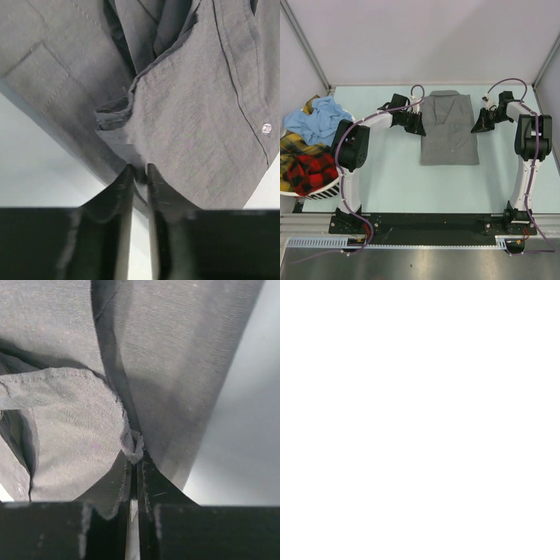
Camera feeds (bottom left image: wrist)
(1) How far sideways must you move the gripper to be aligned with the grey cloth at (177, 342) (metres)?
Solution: 0.02 m right.
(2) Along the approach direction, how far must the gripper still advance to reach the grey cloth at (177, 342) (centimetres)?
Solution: 3 cm.
